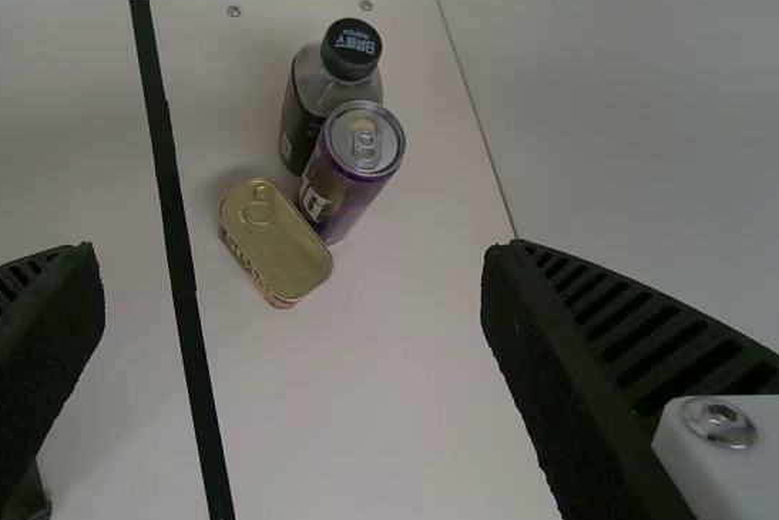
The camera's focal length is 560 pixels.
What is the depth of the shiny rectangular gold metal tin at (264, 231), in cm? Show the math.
Physical size ≈ 10.2 cm
Opposite edges: (232, 188), (310, 292)
Size in pixels = sqrt((310 - 232)^2 + (292 - 188)^2) = 130 px
Distance from the camera = focal length * physical size / size in pixels = 560 * 10.2 / 130 = 43.9 cm
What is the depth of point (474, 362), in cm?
48.9
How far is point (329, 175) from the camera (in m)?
0.37
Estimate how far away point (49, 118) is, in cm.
47.9
